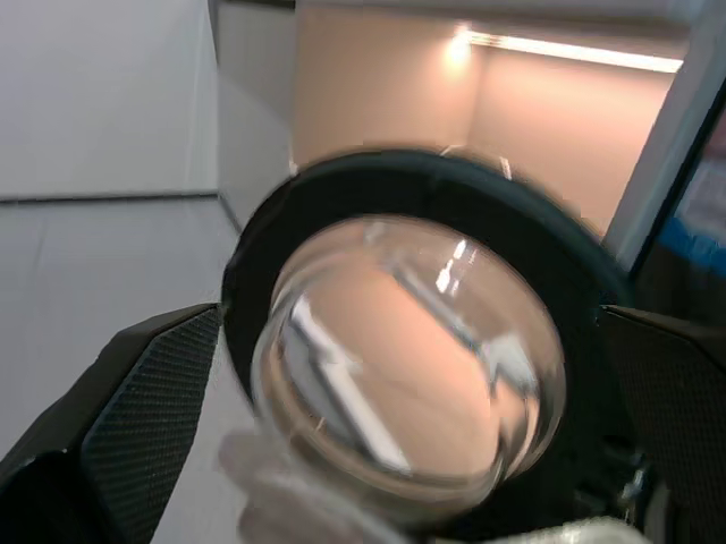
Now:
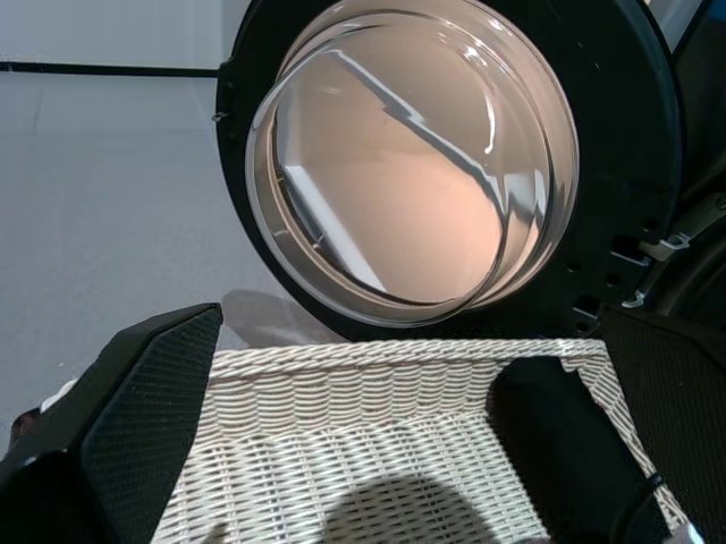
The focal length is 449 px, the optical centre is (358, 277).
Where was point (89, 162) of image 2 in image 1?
[88, 297]
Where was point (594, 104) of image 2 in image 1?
[573, 326]
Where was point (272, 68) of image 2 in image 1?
[275, 273]
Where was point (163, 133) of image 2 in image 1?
[161, 259]
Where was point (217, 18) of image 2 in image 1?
[212, 145]
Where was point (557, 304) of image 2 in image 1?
[558, 488]
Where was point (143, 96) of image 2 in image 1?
[141, 223]
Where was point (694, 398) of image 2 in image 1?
on the gripper
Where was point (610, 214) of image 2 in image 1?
[599, 415]
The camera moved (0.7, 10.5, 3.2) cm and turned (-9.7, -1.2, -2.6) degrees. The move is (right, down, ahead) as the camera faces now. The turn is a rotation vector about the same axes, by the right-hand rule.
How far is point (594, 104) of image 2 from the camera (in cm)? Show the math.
In image 1: (573, 326)
Lens distortion: small
Corrected for the turn = (573, 326) rotated by (9.7, 1.2, 2.6) degrees = (583, 260)
Shift in y = 260 - 104 = 156 px
Pixels from centre = 260 - 277 = -17 px
Depth = (focal length · move down - pixels from centre · move ahead) / shift = (449 · 10.5 - (-17) · 3.2) / 156 = (4714.5 - (-54.4)) / 156 = 4768.9 / 156 = 30.6 cm
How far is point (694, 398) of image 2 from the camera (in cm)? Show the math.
In image 1: it moves with the camera, so can't triangulate
Depth by eye ≈ 7.9 cm
